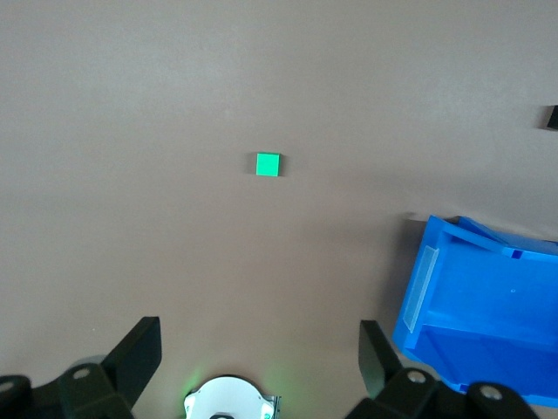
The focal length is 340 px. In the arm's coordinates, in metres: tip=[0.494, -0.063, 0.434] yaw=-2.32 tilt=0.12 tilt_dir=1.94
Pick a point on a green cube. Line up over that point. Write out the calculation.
Green cube: at (268, 165)
Where the gripper would land: (289, 199)
Offset right in the image ~ -0.033 m
Offset up in the image ~ 0.062 m
Image right, in the arm's axes = (cos(yaw), sin(yaw)) = (cos(-2.32), sin(-2.32)) = (-0.681, -0.732)
Image up, in the arm's axes = (-sin(yaw), cos(yaw)) = (0.732, -0.681)
Move = offset right * image right + offset up * image up = -0.033 * (-0.681, -0.732) + 0.062 * (0.732, -0.681) = (0.068, -0.018) m
Goal = tip + move = (0.494, -0.063) + (0.068, -0.018) = (0.562, -0.081) m
Distance to move = sqrt(0.068**2 + (-0.018)**2) = 0.070 m
Lined up to begin with (within 0.02 m)? 0.070 >= 0.02, so no
